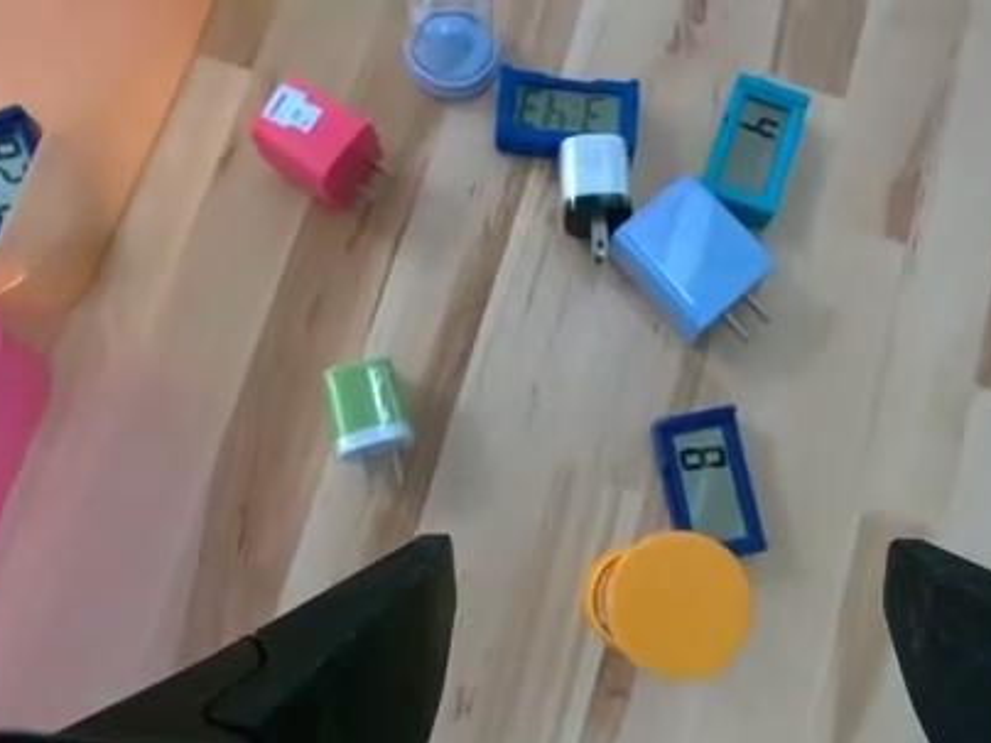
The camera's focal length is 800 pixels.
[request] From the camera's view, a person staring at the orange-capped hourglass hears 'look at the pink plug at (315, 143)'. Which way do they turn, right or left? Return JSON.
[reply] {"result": "left"}
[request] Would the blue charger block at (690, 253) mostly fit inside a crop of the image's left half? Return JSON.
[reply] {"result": "no"}
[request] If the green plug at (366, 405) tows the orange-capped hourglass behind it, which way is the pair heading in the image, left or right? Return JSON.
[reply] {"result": "left"}
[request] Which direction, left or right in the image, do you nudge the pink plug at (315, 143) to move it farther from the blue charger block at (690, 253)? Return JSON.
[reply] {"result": "left"}
